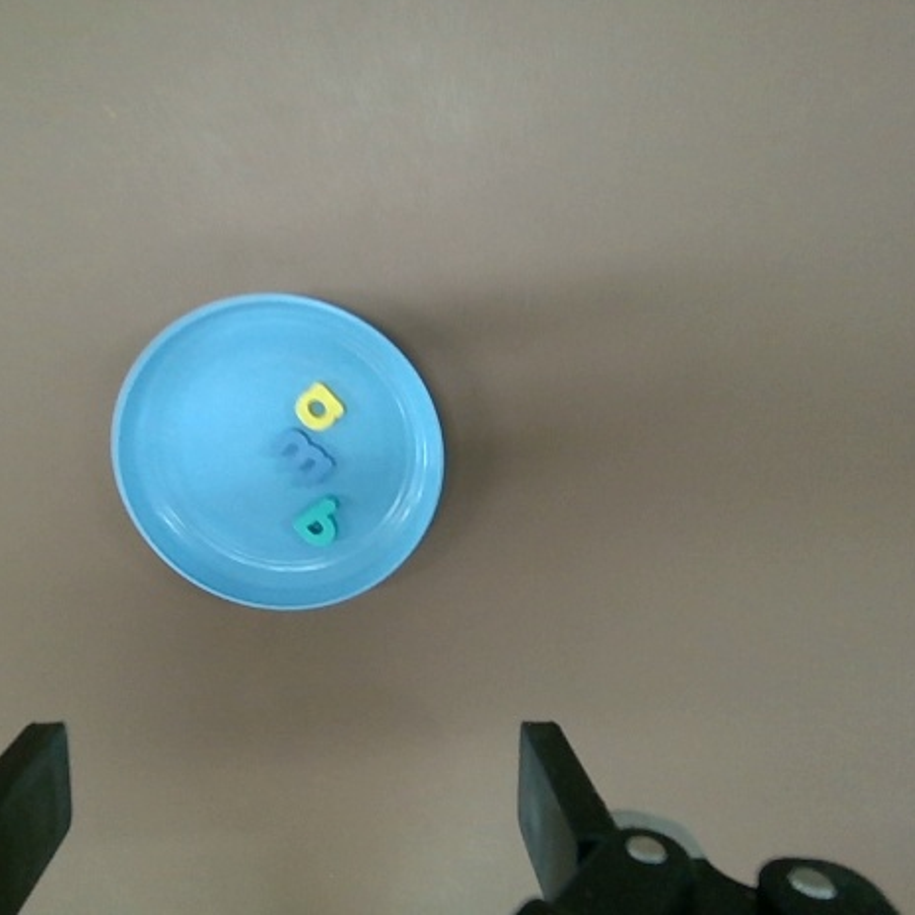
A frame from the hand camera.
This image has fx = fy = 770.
Question: How far ahead of the fingertips, in the direction they point, is the blue plate at pixel (281, 442) (m)?
Answer: 0.306

Question: How big is the sideways gap from the hand to the blue plate at pixel (281, 442), and which way (m)?
Answer: 0.029 to the left

